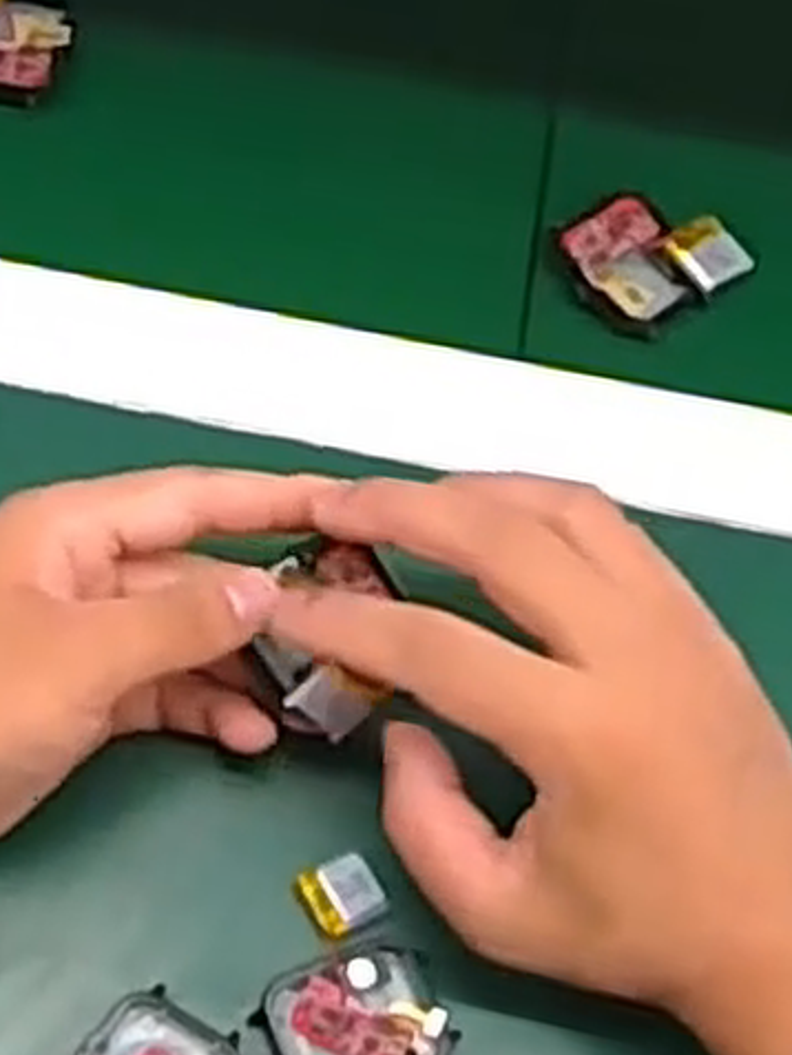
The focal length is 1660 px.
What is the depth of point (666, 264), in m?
0.51
